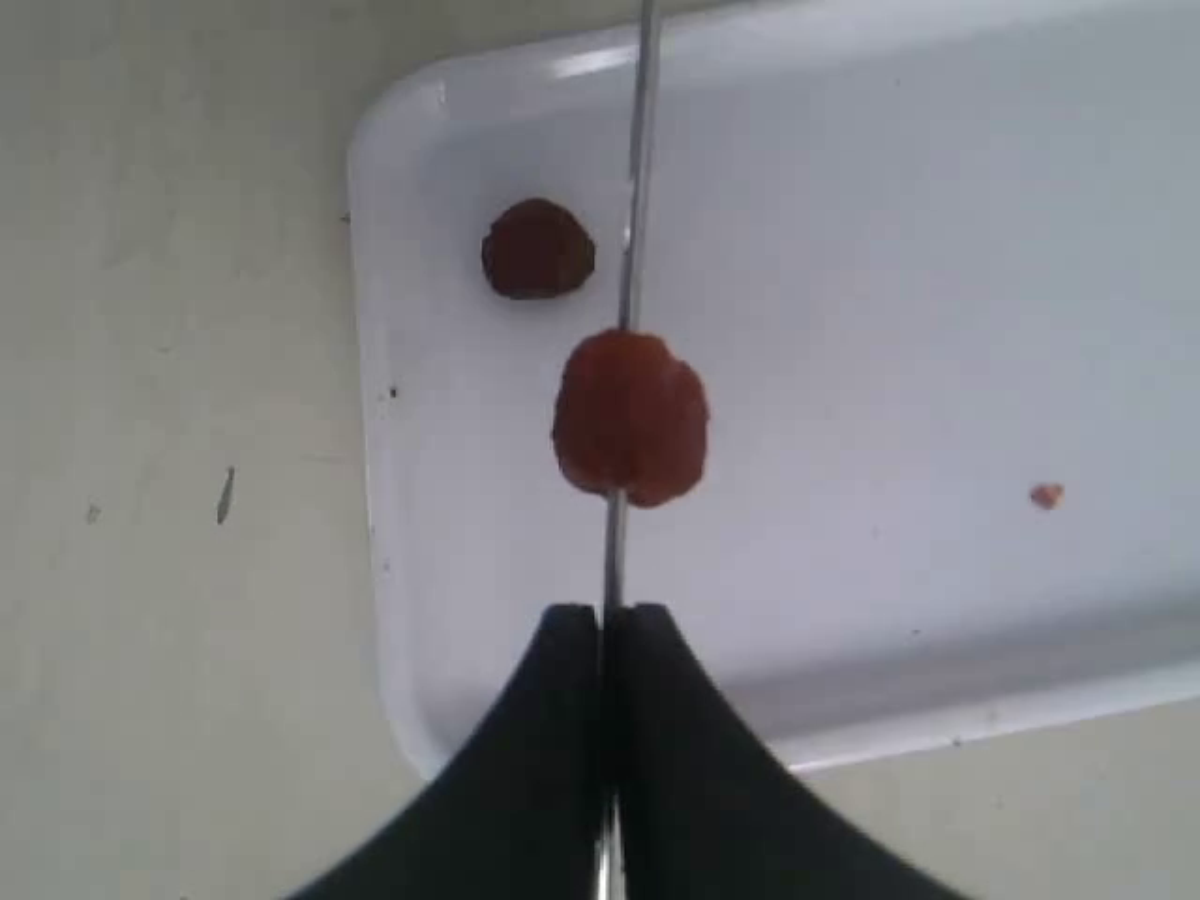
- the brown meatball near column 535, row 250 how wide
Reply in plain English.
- Just about 2.6 cm.
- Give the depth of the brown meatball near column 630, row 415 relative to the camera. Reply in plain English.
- The brown meatball near column 630, row 415 sits about 10.7 cm away.
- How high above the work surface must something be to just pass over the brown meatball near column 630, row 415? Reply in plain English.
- It reaches 10.5 cm.
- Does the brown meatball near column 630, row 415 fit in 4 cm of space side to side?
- Yes
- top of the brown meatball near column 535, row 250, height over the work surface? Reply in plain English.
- Its top is 1.9 cm up.
